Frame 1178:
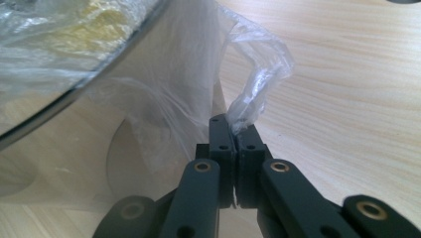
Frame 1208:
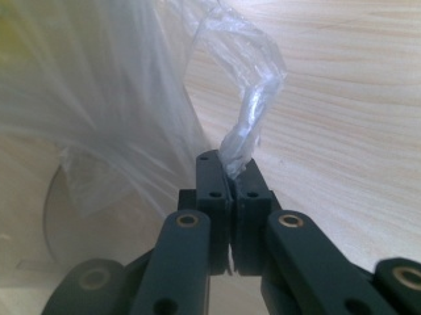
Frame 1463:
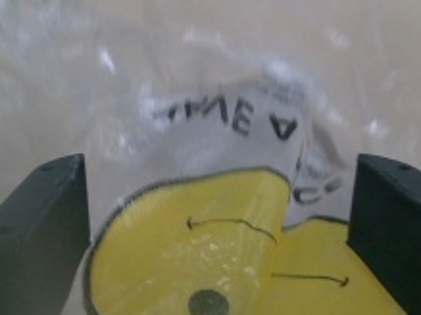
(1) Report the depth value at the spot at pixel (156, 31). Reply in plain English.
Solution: Measured from the camera, the spot at pixel (156, 31) is 264 millimeters away.
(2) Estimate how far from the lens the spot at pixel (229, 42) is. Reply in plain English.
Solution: The depth of the spot at pixel (229, 42) is 264 millimeters.
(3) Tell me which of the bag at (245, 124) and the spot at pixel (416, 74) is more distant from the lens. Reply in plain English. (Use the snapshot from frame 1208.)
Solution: Between the bag at (245, 124) and the spot at pixel (416, 74), the one lying at greater depth is the spot at pixel (416, 74).
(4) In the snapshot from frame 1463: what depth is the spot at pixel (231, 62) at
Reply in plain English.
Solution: The spot at pixel (231, 62) has a depth from the camera of 259 millimeters.
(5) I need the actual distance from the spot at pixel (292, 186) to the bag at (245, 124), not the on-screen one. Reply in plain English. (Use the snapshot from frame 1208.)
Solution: The distance separating the spot at pixel (292, 186) and the bag at (245, 124) is roughly 63 millimeters.
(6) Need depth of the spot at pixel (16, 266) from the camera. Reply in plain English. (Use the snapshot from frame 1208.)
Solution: The range from the camera to the spot at pixel (16, 266) is 199 millimeters.
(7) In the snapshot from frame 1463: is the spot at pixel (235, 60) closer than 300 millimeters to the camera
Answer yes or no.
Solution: Yes
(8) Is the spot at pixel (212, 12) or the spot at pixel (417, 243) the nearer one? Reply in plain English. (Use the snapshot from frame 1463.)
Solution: In the depth comparison of the spot at pixel (212, 12) and the spot at pixel (417, 243), the closer one is the spot at pixel (417, 243).
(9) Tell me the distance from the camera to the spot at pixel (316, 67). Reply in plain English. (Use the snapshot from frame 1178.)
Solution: The spot at pixel (316, 67) sits 231 millimeters from the camera.
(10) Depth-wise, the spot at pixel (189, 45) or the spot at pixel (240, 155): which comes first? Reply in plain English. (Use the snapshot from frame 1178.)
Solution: Between the spot at pixel (189, 45) and the spot at pixel (240, 155), the one more in the foreground is the spot at pixel (240, 155).
